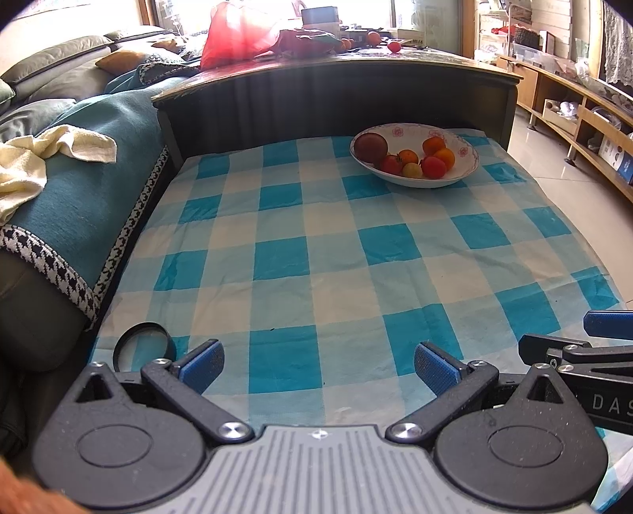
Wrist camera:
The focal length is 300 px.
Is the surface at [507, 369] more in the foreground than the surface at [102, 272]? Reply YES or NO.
YES
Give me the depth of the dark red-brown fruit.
It's roughly 33.0 centimetres from the lens.
